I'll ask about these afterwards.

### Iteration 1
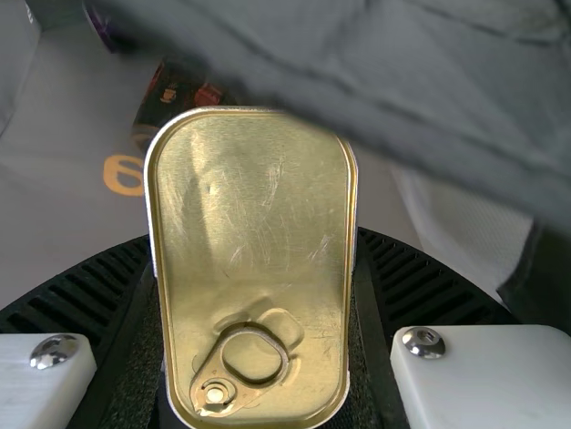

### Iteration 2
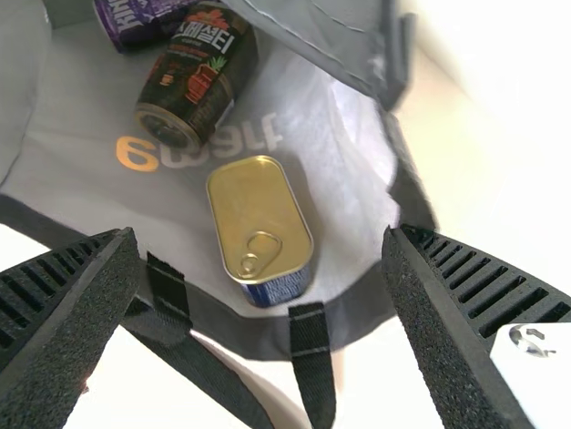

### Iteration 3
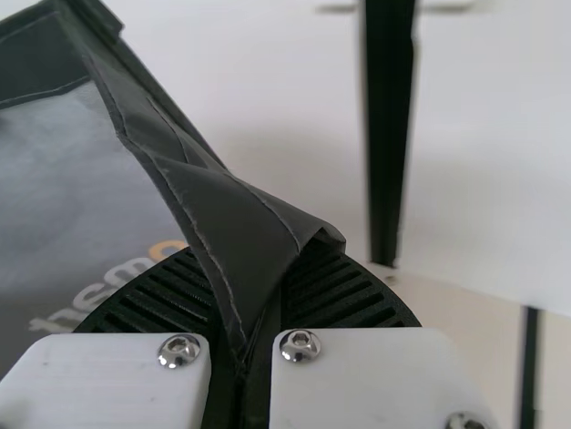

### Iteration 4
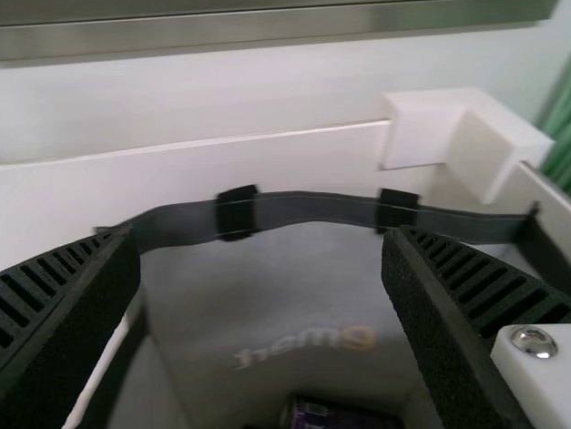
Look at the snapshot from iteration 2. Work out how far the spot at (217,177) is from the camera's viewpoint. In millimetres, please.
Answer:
255
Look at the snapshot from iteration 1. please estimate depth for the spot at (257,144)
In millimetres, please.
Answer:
94
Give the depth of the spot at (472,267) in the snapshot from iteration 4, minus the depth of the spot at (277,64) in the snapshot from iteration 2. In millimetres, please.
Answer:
-267
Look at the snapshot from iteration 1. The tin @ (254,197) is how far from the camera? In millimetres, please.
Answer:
96
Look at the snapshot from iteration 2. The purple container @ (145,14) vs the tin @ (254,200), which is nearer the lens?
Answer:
tin
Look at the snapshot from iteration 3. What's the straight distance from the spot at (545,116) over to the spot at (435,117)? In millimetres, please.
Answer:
72
